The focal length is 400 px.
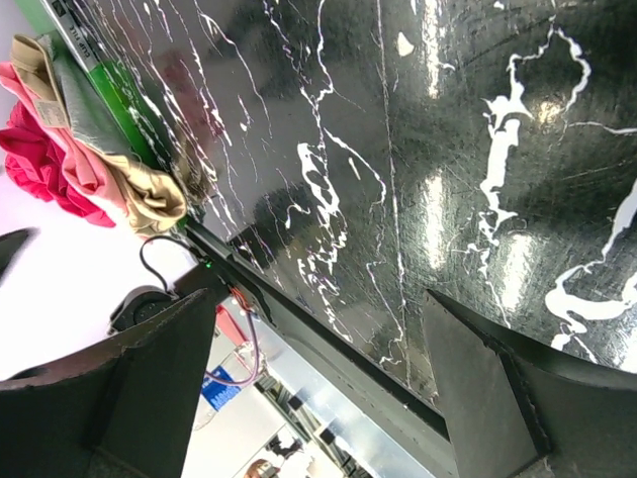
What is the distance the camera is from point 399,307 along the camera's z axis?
0.222 metres

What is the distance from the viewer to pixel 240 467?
7.256 feet

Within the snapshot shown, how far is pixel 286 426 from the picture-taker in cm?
238.9

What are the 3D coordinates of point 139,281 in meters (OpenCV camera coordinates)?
(-0.374, 0.089, 0.823)

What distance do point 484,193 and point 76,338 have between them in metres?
0.867

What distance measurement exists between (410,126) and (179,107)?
0.219m

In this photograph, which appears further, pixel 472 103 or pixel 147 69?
pixel 147 69

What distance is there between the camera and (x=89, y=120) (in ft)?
1.357

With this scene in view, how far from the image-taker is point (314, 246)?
268 millimetres

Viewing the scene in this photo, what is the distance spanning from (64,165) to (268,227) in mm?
289

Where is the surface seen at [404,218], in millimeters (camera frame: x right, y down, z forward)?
(37, -9, 172)

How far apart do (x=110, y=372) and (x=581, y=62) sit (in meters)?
0.119

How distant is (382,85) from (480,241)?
66mm

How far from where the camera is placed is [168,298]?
486 mm

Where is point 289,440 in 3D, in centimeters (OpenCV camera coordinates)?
(-19.6, 137.1, 266.5)

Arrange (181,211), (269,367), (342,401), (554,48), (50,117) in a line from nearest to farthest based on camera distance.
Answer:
(554,48) → (50,117) → (181,211) → (342,401) → (269,367)

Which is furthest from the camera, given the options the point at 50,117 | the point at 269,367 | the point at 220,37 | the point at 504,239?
the point at 269,367

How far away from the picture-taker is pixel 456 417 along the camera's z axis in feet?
0.365

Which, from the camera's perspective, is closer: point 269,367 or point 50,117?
point 50,117

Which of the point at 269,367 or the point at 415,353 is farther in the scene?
the point at 269,367

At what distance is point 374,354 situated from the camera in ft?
1.032

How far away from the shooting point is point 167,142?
1.267 ft

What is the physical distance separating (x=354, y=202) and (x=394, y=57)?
0.268ft
